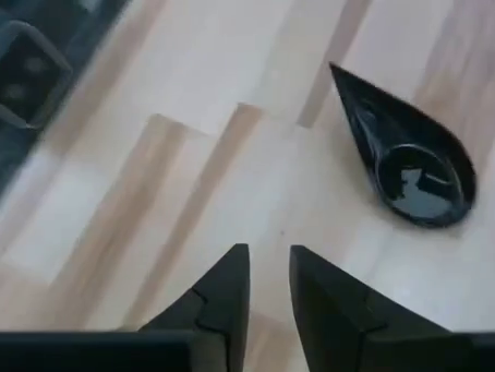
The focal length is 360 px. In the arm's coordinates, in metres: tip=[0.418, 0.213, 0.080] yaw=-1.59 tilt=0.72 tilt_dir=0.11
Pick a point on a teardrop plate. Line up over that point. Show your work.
Teardrop plate: at (409, 164)
Where the gripper would land: (272, 286)
Offset right in the image ≈ 0.070 m
Offset up in the image ≈ 0.057 m
Image right, in the arm's axes = (cos(yaw), sin(yaw)) = (cos(-1.59), sin(-1.59)) = (-0.019, -1.000)
Image up, in the arm's axes = (-sin(yaw), cos(yaw)) = (1.000, -0.019)
Move = offset right × image right + offset up × image up = 0.070 × (-0.019, -1.000) + 0.057 × (1.000, -0.019) = (0.056, -0.071) m
Target = tip + move = (0.418, 0.213) + (0.056, -0.071) = (0.474, 0.142) m
Distance to move = √(0.056² + (-0.071)²) = 0.090 m
Lined up before moving (within 0.02 m)? 0.090 ≥ 0.02, so no
